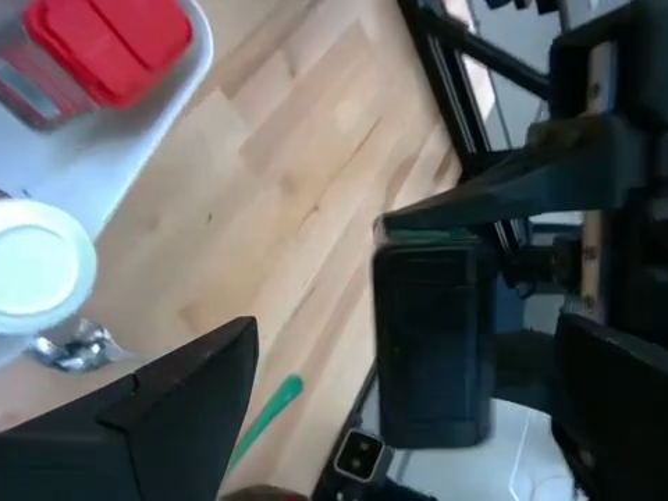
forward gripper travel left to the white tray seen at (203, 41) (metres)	0.16
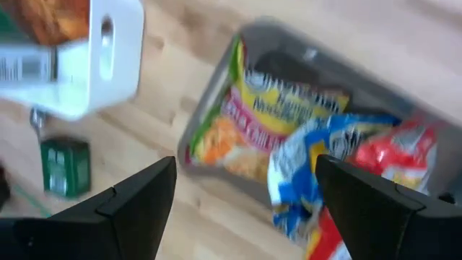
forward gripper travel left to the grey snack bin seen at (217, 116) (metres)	0.08
